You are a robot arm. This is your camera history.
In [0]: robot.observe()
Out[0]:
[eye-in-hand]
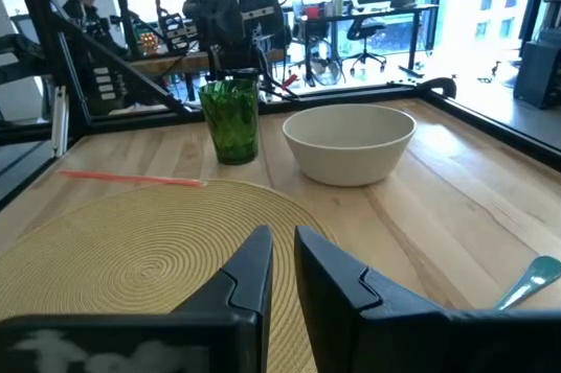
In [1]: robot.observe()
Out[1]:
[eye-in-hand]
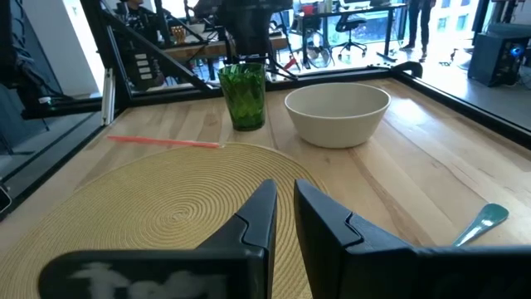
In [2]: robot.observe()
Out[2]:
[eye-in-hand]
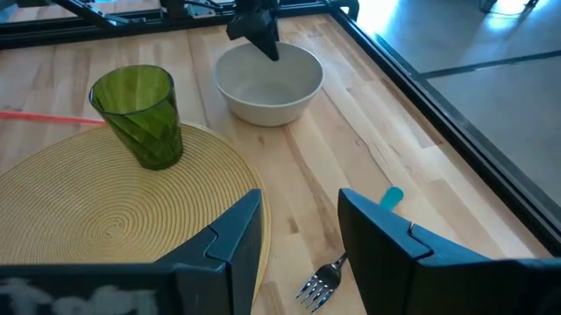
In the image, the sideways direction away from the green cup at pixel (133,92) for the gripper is right.
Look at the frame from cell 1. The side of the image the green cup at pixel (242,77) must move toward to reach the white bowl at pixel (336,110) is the right.
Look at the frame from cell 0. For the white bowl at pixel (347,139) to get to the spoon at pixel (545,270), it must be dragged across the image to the right.
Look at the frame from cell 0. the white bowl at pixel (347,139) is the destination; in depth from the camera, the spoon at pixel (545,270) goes farther
